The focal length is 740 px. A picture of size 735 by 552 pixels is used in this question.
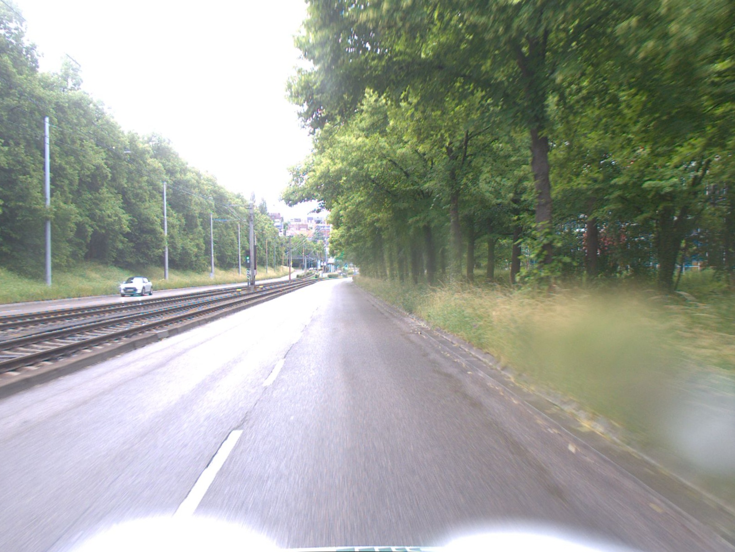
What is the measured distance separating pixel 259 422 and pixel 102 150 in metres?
65.4

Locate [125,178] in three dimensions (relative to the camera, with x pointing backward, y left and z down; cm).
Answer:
(-7179, 2357, -902)

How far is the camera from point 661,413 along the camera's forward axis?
598 cm

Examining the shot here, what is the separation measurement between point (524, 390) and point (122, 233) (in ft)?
238

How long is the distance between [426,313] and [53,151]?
4133cm

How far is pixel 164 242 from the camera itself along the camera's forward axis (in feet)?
259

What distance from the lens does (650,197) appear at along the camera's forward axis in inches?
939

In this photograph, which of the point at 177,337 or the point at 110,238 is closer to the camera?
the point at 177,337

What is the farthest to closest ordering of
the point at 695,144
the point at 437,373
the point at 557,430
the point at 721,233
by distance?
1. the point at 721,233
2. the point at 695,144
3. the point at 437,373
4. the point at 557,430

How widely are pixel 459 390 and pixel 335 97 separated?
7.25 meters

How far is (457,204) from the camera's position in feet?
79.4

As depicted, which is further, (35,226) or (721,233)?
(35,226)

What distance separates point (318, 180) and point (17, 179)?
94.7ft

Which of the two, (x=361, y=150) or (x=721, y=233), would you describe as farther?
(x=361, y=150)

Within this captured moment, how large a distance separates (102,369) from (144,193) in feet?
229

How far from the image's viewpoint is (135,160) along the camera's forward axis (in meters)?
77.9

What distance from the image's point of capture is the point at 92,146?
190ft

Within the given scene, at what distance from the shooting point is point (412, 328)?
2097 cm

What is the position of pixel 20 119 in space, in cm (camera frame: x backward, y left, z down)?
(-5087, 2400, -1028)

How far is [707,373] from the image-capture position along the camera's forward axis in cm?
537

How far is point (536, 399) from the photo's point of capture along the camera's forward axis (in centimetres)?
885

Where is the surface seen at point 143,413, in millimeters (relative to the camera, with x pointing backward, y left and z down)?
(-8046, 2445, 1429)

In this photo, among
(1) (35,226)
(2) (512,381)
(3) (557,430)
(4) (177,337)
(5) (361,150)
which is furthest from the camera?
(1) (35,226)
